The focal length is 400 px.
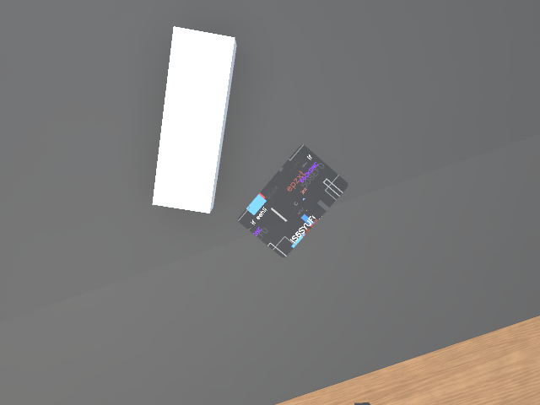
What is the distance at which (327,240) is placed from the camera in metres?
0.35

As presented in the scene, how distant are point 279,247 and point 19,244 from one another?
8.77 inches

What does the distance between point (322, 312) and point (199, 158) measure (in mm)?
176

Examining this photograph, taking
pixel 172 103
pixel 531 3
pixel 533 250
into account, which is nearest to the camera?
pixel 172 103

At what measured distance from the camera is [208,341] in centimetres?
36.4

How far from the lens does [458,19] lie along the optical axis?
32.3 cm

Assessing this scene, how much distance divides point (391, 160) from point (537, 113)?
127 millimetres

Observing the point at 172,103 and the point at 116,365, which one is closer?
the point at 172,103

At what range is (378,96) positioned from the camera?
33.1 cm

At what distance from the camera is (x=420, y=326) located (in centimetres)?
36.7

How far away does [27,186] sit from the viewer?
0.34 metres

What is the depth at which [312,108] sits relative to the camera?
0.33 metres

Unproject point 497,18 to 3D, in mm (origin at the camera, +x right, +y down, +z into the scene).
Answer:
(183, -148, 323)

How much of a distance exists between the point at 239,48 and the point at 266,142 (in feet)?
0.25

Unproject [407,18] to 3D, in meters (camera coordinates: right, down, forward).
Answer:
(0.110, -0.147, 0.321)

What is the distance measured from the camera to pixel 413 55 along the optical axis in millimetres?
326

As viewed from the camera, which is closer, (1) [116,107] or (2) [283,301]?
(1) [116,107]

